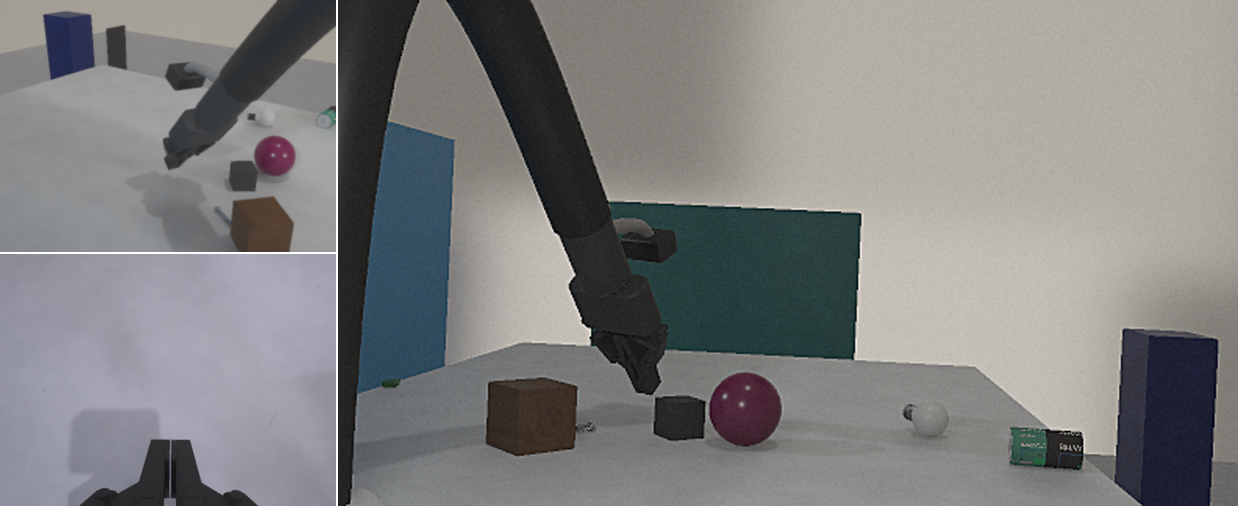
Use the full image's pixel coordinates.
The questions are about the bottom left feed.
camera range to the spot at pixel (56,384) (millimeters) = 185
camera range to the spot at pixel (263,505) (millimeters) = 145
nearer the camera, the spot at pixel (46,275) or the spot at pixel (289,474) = spot at pixel (289,474)
